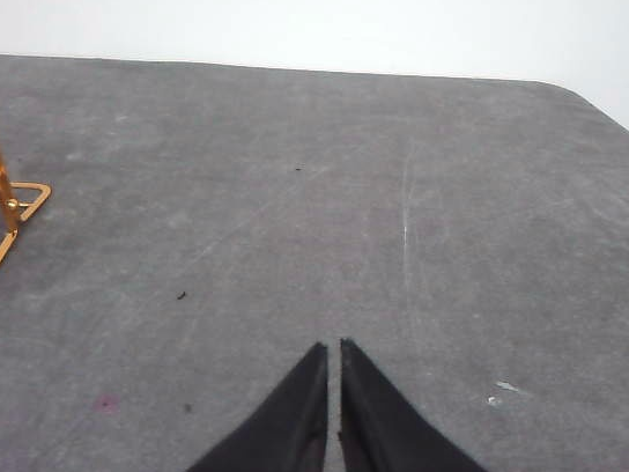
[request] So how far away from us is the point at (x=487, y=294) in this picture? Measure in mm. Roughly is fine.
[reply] about 327 millimeters
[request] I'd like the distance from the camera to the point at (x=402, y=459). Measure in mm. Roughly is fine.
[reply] about 74 millimeters
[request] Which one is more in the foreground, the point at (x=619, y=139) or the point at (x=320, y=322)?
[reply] the point at (x=320, y=322)
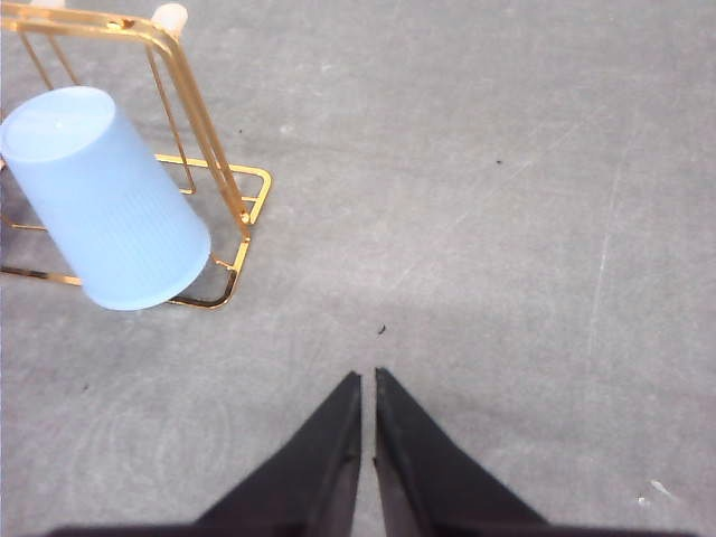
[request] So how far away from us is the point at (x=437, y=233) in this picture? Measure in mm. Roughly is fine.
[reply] about 390 millimeters
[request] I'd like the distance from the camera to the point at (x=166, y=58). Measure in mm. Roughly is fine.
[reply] about 247 millimeters
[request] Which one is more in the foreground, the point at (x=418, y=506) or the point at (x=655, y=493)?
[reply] the point at (x=418, y=506)
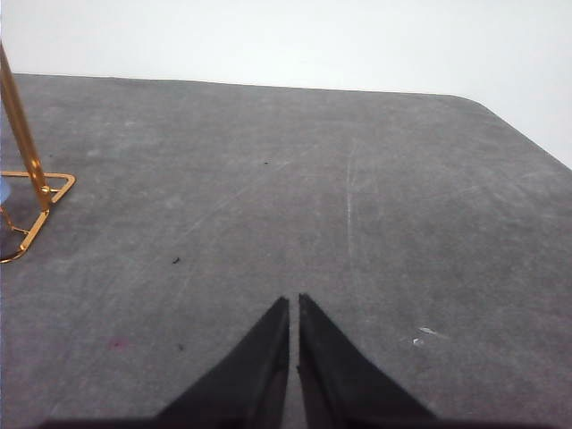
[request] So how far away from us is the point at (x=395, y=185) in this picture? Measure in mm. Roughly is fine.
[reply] about 434 millimeters
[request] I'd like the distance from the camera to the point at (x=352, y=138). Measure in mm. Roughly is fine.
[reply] about 537 millimeters
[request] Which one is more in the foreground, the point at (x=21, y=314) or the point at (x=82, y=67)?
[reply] the point at (x=21, y=314)
